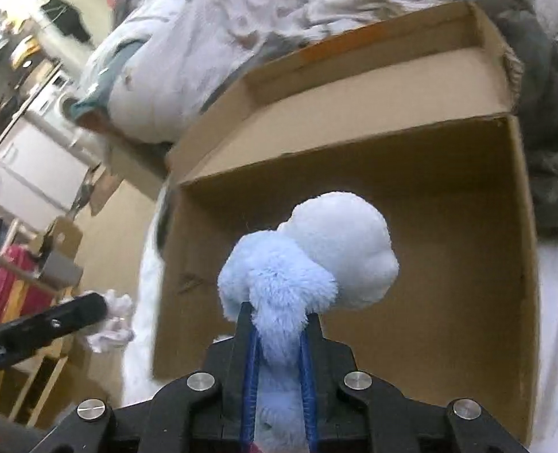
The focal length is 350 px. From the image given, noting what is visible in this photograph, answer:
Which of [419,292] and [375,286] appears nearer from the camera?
[375,286]

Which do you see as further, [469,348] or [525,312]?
[469,348]

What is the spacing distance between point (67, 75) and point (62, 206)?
123.7 centimetres

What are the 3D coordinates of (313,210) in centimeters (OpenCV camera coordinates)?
(1.4, -0.6, 13.8)

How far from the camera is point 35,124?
2.235 metres

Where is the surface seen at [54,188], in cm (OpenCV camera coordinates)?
(-173.1, -28.8, 231.4)

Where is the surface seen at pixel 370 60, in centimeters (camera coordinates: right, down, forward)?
(9.7, -17.6, 33.6)

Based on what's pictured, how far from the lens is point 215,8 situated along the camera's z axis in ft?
2.093

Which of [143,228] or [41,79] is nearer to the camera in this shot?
[143,228]

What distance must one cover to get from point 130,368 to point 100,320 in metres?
0.275

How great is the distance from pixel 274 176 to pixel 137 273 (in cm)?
134.8

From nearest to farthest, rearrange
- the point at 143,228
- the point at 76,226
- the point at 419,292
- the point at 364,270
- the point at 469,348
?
the point at 364,270 < the point at 469,348 < the point at 419,292 < the point at 143,228 < the point at 76,226

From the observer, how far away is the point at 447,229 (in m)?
0.264

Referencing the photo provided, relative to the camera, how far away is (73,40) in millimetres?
2565

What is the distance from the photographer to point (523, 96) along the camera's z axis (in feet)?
0.661

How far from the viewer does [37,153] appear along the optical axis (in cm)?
221.4

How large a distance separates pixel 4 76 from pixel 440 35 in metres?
3.505

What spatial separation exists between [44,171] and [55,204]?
0.936ft

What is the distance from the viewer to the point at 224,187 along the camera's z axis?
30.9cm

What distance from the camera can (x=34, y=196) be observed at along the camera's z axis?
2.141 meters

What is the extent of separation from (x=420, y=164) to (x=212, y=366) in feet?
0.664

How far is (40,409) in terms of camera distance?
86.5 cm

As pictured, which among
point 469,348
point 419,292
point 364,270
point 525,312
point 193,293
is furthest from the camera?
point 193,293
